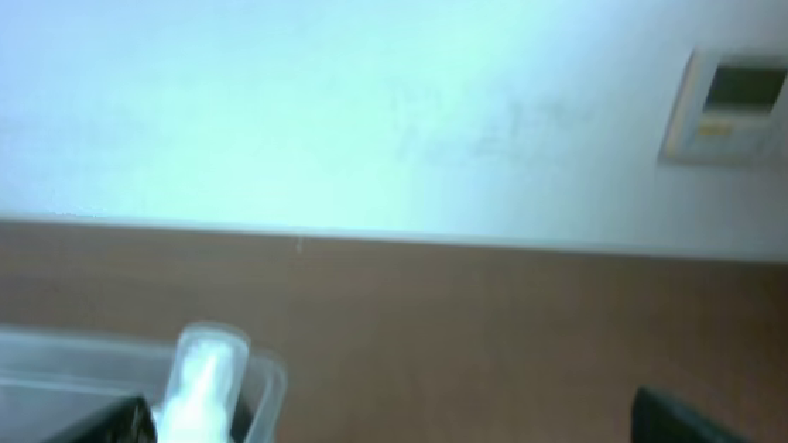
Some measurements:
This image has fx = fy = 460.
1. Estimate the distance from the fingertips to the container at x=26, y=378. Answer in a sentence.
The distance from the fingertips to the container at x=26, y=378 is 27.0 centimetres.
